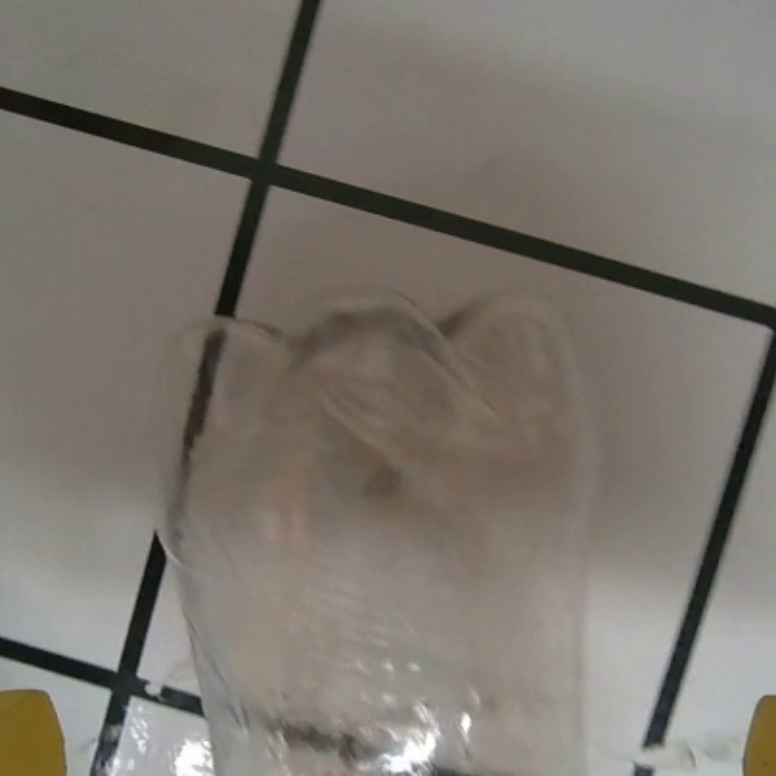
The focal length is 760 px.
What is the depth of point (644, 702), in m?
0.141
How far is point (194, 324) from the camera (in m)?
0.140
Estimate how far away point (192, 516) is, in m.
0.142
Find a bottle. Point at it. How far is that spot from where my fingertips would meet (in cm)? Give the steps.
Where the fingertips would meet: at (404, 730), depth ~ 9.4 cm
Bottle: at (378, 489), depth ~ 14.0 cm
Ahead = object depth - fingertip depth = 14.0 - 9.4 = 4.6 cm
Right of the fingertips ~ -0.4 cm
Down from the fingertips ~ -2.8 cm
Straight-line distance = sqrt(ahead**2 + right**2 + down**2) = sqrt(4.6**2 + (-0.4)**2 + (-2.8)**2) = 5.4 cm
